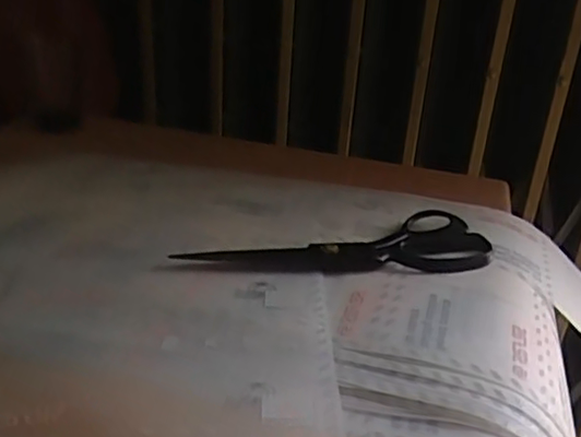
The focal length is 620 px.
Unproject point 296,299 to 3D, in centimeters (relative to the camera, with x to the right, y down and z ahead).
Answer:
(0.4, 5.6, 42.8)

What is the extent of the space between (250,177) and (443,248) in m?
0.206

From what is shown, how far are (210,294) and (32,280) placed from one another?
0.404 feet

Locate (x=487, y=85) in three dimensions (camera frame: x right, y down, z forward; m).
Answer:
(0.268, -0.181, 0.852)

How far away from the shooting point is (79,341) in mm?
376

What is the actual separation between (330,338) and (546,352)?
0.491 ft

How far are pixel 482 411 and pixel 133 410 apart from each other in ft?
0.620

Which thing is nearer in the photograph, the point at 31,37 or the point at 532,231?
the point at 532,231

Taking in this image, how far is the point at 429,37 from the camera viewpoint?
80.1 cm

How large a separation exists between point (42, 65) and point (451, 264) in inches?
19.77

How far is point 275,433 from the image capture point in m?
0.311

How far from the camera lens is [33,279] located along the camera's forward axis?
431 millimetres

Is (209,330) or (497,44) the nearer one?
(209,330)

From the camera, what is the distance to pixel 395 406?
1.151ft

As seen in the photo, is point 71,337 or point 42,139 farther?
point 42,139

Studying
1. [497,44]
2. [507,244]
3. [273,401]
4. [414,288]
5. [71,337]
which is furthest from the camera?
[497,44]

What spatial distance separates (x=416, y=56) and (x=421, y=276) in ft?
1.510

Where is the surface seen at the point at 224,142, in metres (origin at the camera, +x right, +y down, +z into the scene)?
(-0.076, -0.087, 0.718)

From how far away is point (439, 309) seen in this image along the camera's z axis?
426 mm

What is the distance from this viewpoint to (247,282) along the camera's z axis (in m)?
0.442

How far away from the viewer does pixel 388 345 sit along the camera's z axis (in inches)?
15.27

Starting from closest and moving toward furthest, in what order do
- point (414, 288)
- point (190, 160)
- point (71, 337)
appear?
point (71, 337)
point (414, 288)
point (190, 160)

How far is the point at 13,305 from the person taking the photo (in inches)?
16.03
